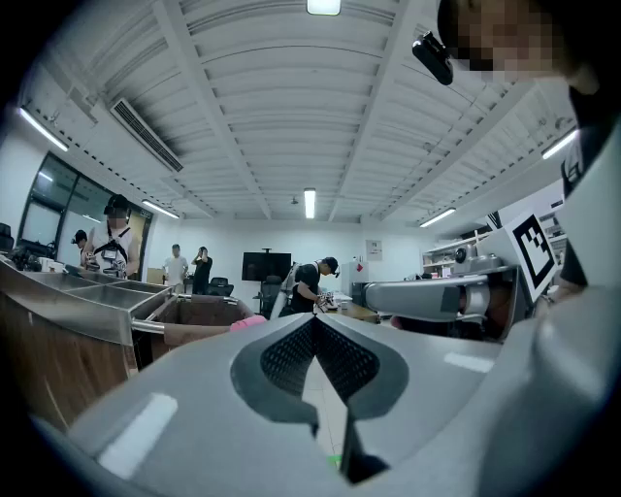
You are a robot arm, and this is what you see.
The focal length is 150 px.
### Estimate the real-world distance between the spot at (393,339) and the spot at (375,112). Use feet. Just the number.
7.0

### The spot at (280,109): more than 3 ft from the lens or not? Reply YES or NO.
YES

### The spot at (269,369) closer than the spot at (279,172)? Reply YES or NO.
YES

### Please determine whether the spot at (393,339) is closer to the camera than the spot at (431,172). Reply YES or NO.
YES

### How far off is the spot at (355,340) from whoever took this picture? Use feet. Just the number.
0.2

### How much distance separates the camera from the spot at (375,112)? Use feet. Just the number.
4.3

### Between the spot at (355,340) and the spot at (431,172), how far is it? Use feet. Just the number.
11.0

